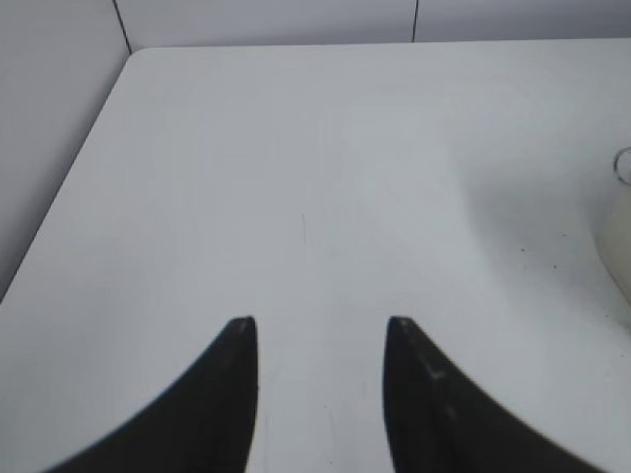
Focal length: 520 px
The spot at (209, 388) and the spot at (370, 97): how much farther off is the second one? (in centimeters) Digits only. 51.9
How far is the spot at (140, 177) from me, looking through this camera? (in centimeters) Digits only. 52.6
Which is further into the scene, the spot at (386, 453) or the spot at (593, 321)? spot at (593, 321)
How far does the camera sit from the spot at (51, 401)? (in centimeters) Digits only. 37.3
